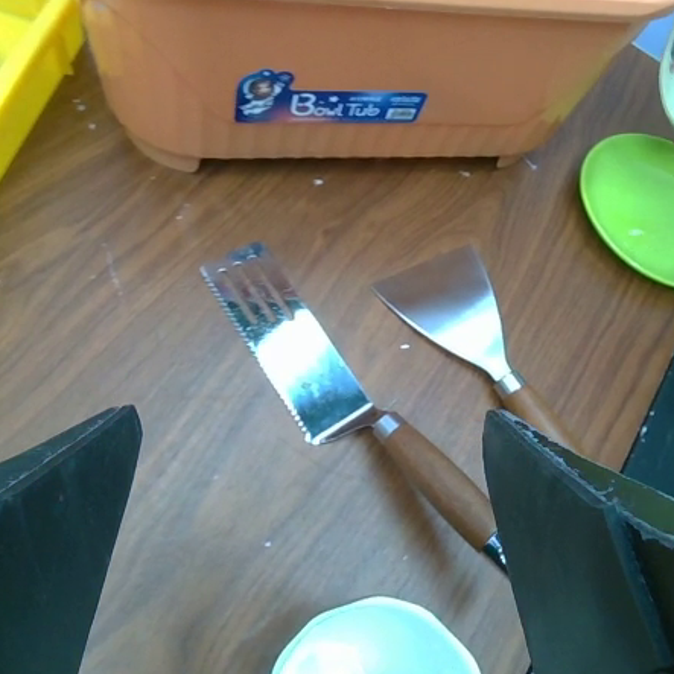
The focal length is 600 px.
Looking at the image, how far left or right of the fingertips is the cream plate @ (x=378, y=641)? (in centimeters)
Right by 2.1 centimeters.

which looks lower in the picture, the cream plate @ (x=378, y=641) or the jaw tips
The cream plate @ (x=378, y=641).

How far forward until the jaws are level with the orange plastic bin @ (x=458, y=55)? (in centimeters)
26.1 centimeters.

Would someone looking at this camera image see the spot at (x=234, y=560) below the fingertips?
Yes.

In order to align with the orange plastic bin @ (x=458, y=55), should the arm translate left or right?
Right.

